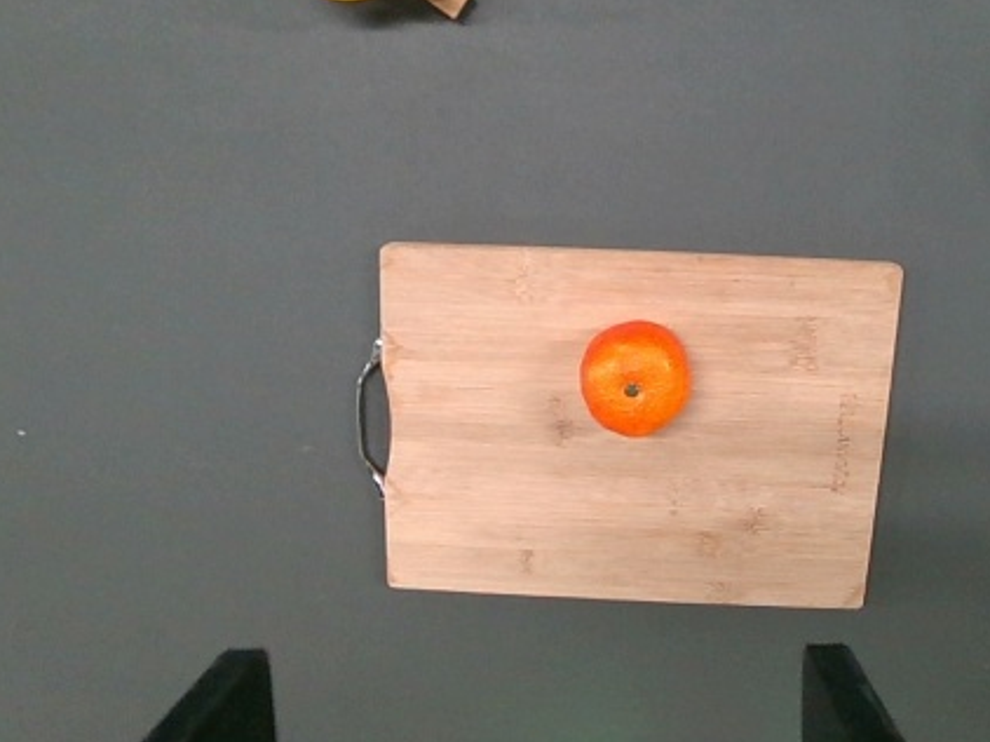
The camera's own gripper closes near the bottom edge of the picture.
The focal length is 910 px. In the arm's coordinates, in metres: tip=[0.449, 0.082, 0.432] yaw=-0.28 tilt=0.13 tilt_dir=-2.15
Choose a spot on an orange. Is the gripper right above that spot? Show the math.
Orange: at (634, 365)
Where the gripper would land: (608, 316)
Offset right in the picture: about 0.017 m
Offset up in the picture: about -0.019 m
Picture right, in the arm's axes = (cos(yaw), sin(yaw)) = (cos(-0.28), sin(-0.28)) = (0.961, -0.276)
Picture up, in the arm's axes = (-sin(yaw), cos(yaw)) = (0.276, 0.961)
Move = offset right * picture right + offset up * picture up = 0.017 * (0.961, -0.276) + (-0.019) * (0.276, 0.961) = (0.011, -0.023) m
Target = tip + move = (0.449, 0.082) + (0.011, -0.023) = (0.460, 0.059) m
Length of the move = sqrt(0.011^2 + (-0.023)^2) = 0.025 m
Lined up (within 0.02 m)? 0.025 >= 0.02, so no
